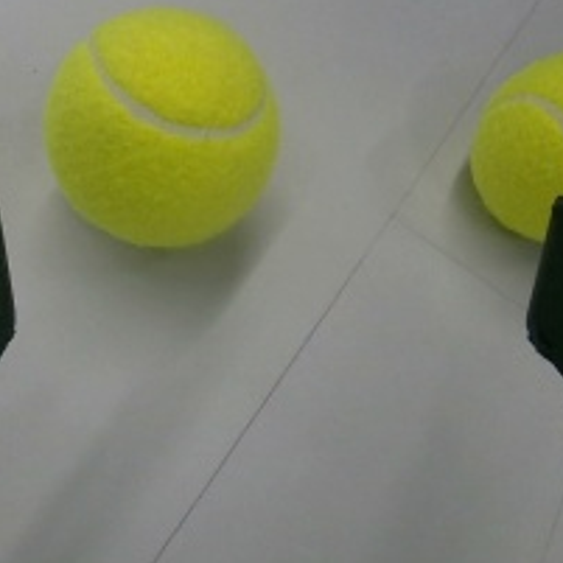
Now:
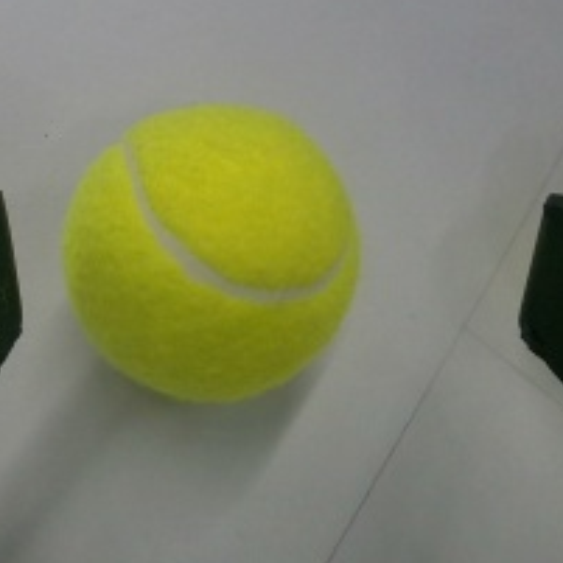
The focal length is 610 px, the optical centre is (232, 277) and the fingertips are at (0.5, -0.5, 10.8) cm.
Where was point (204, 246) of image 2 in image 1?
[145, 94]
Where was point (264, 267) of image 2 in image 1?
[192, 108]
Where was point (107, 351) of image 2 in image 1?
[79, 196]
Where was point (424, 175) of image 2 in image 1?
[358, 99]
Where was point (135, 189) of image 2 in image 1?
[94, 60]
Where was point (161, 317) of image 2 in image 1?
[115, 153]
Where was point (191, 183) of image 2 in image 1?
[135, 51]
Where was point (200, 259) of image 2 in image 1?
[141, 103]
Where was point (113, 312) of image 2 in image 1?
[81, 156]
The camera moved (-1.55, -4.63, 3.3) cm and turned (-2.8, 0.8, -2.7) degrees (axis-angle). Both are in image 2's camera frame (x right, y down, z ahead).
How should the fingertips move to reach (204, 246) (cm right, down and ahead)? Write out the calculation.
Match in image 1: (145, 94)
Lens distortion: small
With the camera's turn undone = (145, 94) rotated by (2.8, -0.8, 2.7) degrees = (144, 56)
Shift in y = 56 - 246 = -190 px
Pixels from centre = 56 - 277 = -221 px
Depth = (focal length * move down - pixels from centre * move ahead) / shift = (610 * (-4.63) - (-221) * 3.3) / (-190) = (-2824.3 - (-729.3)) / (-190) = -2095 / (-190) = 11.0 cm
Right of the camera = (x - centre x) * depth / focal length = (204 - 232) * 11.0 / 610 = -0.5 cm
Down from the camera = (y - centre y) * depth / focal length = (246 - 277) * 11.0 / 610 = -0.6 cm
From the fingertips = (right, down, depth) - fingertips = (-0.5, -0.6, 11.0) - (0.5, -0.5, 10.8) = (-1.0, -0.1, 0.2) cm
Between the fingers? yes
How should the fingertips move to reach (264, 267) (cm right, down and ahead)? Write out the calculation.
Match in image 1: (192, 108)
Lens distortion: small
With the camera's turn undone = (192, 108) rotated by (2.8, -0.8, 2.7) degrees = (192, 73)
Shift in y = 73 - 267 = -194 px
Pixels from centre = 73 - 277 = -204 px
Depth = (focal length * move down - pixels from centre * move ahead) / shift = (610 * (-4.63) - (-204) * 3.3) / (-194) = (-2824.3 - (-673.2)) / (-194) = -2151.1 / (-194) = 11.1 cm
Right of the camera = (x - centre x) * depth / focal length = (264 - 232) * 11.1 / 610 = 0.6 cm
Down from the camera = (y - centre y) * depth / focal length = (267 - 277) * 11.1 / 610 = -0.2 cm
From the fingertips = (right, down, depth) - fingertips = (0.6, -0.2, 11.1) - (0.5, -0.5, 10.8) = (0.1, 0.3, 0.3) cm
Between the fingers? yes
